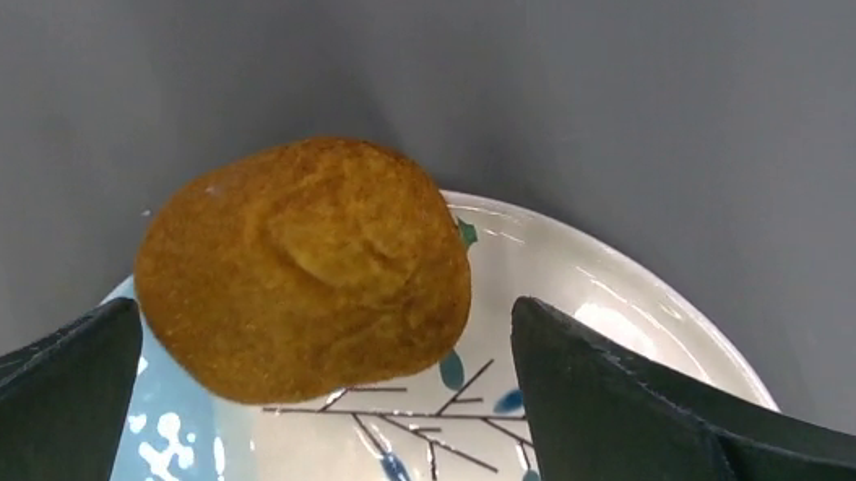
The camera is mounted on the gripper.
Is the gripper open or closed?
The gripper is open, with its two fingers apart.
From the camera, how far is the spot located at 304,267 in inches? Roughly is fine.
Approx. 4 inches
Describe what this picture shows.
A rounded, orange-brown item rests at the edge of a white and light-blue plate decorated with branches and leaves, with two dark gripper fingers in the foreground.
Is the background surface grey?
Yes, it is grey.
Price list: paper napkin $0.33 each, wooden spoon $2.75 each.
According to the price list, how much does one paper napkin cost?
One paper napkin costs $0.33.
